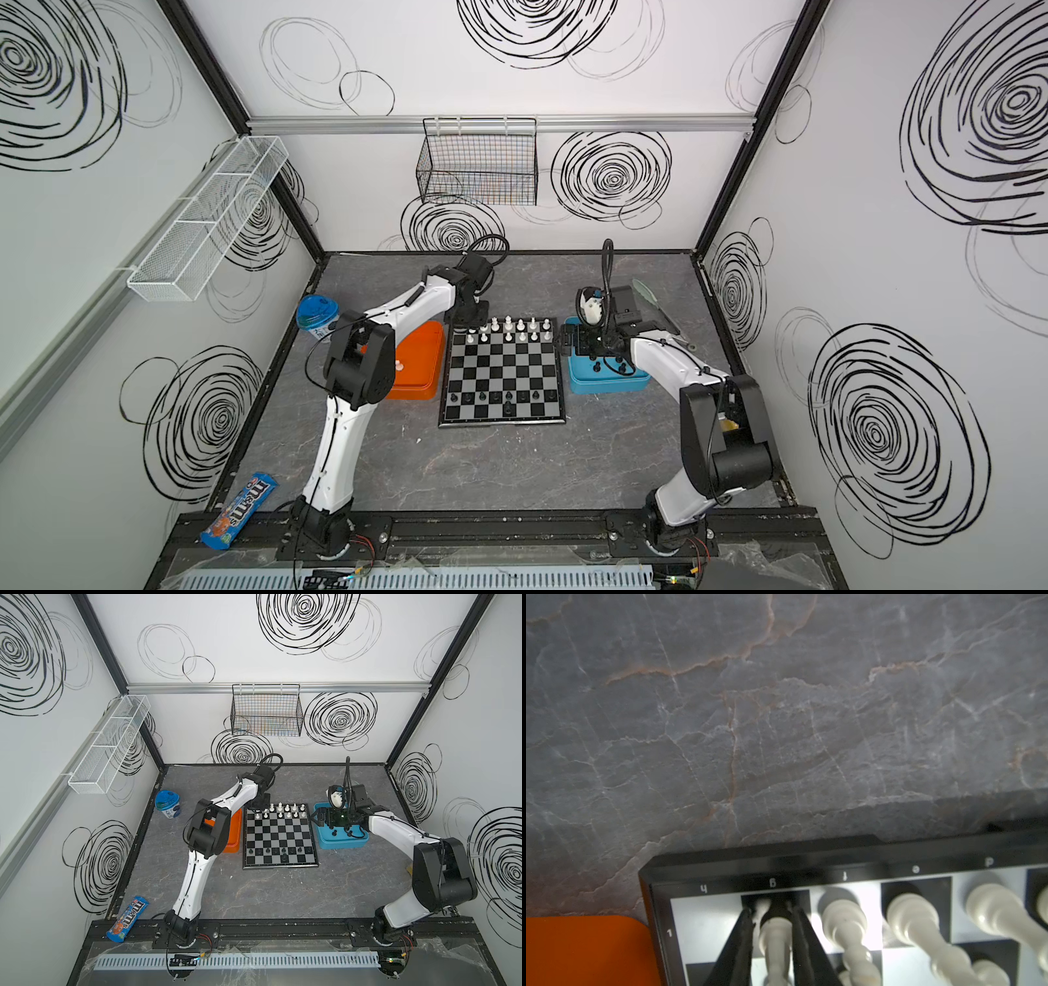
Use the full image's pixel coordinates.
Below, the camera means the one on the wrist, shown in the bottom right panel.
- the orange tray at (547, 951) left-right offset: Left by 4.0 inches
